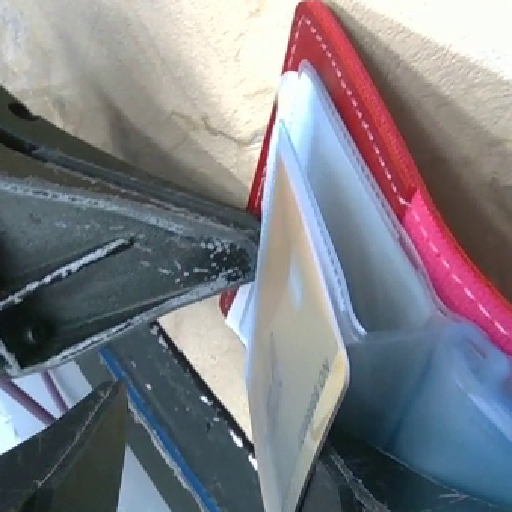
Operator: Taking error as where the robot ended minus where it should be, in image x increasing rightward: if it should be at the wallet at 479,328 but ended at the tan-gold credit card at 298,311, is the error positive or negative?
a. negative
b. positive
Robot: a.
Operator: Rotate this picture by 180°. Which side is the tan-gold credit card at 298,311 on relative to the wallet at 479,328, left or right?
a. right
b. left
Robot: a.
